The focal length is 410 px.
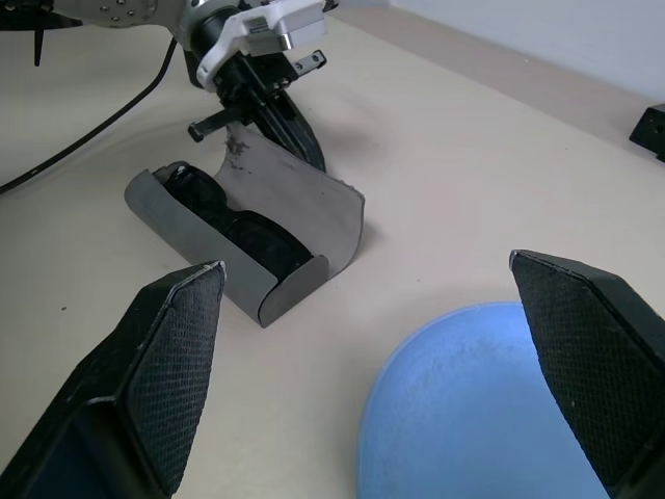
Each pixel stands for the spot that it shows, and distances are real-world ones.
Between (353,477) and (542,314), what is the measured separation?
0.146 metres

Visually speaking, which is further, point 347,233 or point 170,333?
point 347,233

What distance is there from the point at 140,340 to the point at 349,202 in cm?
22.3

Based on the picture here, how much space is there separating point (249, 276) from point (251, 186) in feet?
0.340

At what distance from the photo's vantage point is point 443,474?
7.57 inches

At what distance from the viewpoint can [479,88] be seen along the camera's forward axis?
0.554 metres

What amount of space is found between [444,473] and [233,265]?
0.529ft

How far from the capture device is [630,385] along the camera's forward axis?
0.062m

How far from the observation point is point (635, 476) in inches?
2.45

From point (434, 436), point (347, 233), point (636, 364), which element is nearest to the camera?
point (636, 364)

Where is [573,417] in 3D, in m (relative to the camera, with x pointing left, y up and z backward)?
(-0.047, -0.032, -0.077)

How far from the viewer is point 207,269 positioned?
9.2cm

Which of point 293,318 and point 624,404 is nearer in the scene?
point 624,404

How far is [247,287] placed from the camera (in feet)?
0.796

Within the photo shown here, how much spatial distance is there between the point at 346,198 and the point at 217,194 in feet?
0.312

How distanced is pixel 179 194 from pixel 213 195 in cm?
2.6

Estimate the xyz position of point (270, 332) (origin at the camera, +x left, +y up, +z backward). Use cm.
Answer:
(3.4, -5.1, -24.8)

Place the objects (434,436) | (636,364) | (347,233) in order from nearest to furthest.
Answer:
(636,364) < (434,436) < (347,233)

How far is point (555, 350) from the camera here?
8.3cm

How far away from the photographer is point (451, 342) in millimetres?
229

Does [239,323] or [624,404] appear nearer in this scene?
[624,404]

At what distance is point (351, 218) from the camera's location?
279mm

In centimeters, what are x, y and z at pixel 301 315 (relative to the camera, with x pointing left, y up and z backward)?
(1.6, -4.3, -25.8)
